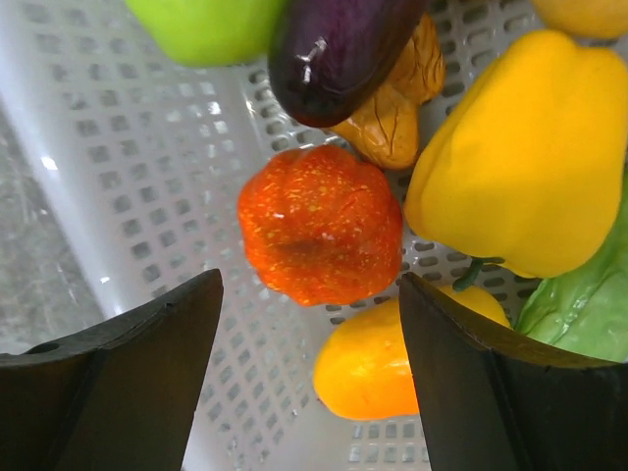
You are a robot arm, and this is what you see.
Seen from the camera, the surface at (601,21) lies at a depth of 13 centimeters.
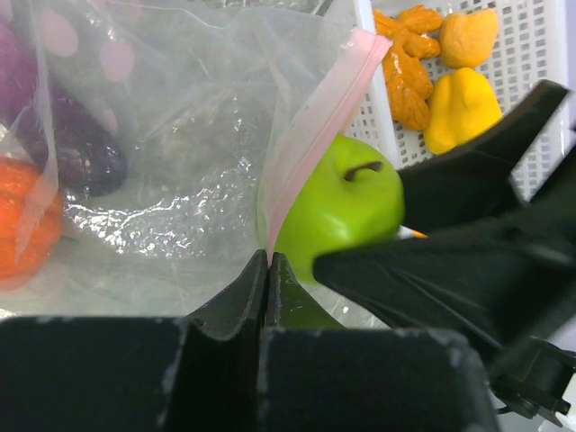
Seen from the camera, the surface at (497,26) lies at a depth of 37 centimeters.
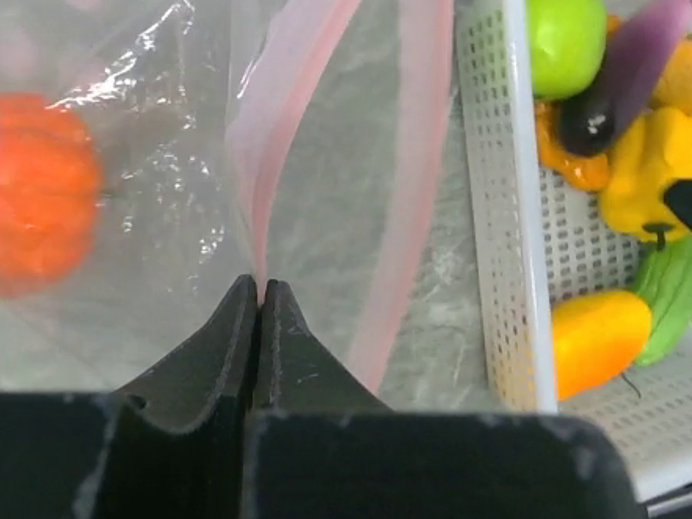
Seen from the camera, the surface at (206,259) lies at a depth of 36 centimeters.
